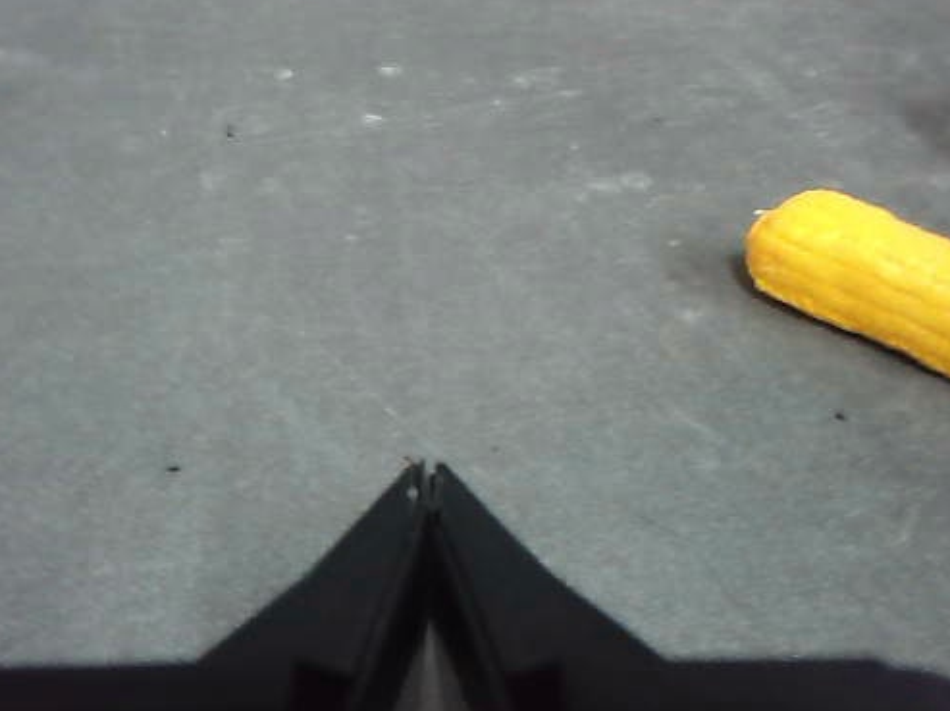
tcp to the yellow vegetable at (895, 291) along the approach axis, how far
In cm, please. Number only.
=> 17.5
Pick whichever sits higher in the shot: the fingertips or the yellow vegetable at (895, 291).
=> the yellow vegetable at (895, 291)
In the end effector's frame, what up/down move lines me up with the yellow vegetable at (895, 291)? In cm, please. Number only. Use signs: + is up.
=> -2.7
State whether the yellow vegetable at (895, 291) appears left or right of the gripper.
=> right
